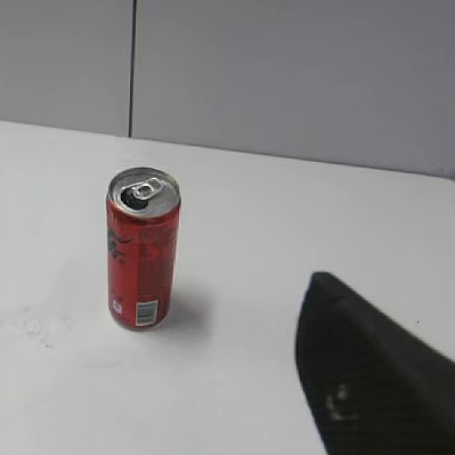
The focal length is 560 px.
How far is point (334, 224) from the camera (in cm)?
57.5
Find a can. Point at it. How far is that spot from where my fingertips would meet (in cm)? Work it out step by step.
Where the fingertips would meet: at (148, 324), depth ≈ 12.1 cm
Can: at (143, 198), depth ≈ 39.6 cm
Forward = object depth - fingertip depth = 39.6 - 12.1 = 27.5 cm
Right of the fingertips ≈ -0.7 cm
Down from the fingertips ≈ -3.1 cm
Distance = √(forward² + right² + down²) = √(27.5² + (-0.7)² + (-3.1)²) = 27.7 cm
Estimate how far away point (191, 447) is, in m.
0.41
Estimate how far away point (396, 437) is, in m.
0.08
